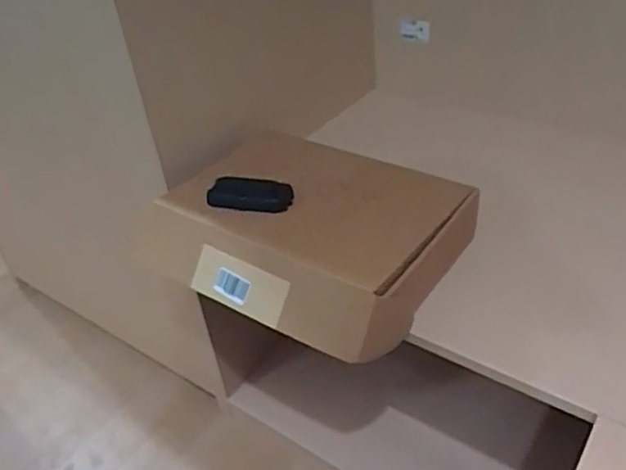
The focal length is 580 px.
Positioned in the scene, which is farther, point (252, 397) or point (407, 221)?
point (252, 397)

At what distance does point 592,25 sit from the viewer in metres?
1.09

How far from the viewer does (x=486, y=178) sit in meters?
1.23

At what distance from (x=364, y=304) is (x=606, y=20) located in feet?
2.64

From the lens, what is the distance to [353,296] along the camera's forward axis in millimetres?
633

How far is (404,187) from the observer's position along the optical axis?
797 mm

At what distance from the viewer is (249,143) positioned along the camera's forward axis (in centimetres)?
88.4

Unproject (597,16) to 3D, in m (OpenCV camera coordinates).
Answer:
(0.524, -0.402, 1.073)

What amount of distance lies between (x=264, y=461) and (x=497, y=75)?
949mm

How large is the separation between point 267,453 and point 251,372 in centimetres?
15.6

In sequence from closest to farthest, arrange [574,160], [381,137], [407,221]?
1. [407,221]
2. [574,160]
3. [381,137]

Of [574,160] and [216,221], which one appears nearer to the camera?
[216,221]

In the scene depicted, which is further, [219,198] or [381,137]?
[381,137]

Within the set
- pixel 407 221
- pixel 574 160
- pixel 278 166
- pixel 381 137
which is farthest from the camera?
pixel 381 137

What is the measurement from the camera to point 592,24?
42.71 inches

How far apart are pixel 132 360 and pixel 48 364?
0.636 ft

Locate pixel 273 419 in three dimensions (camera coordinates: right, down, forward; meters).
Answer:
(-0.077, 0.363, 1.146)

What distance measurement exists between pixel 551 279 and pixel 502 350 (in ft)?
0.56

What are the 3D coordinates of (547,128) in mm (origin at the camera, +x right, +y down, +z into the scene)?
(466, -211, 1160)

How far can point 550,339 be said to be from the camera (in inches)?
41.34

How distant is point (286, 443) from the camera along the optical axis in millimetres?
1106

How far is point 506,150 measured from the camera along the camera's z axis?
3.961 ft

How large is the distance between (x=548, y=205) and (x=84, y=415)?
3.519 feet
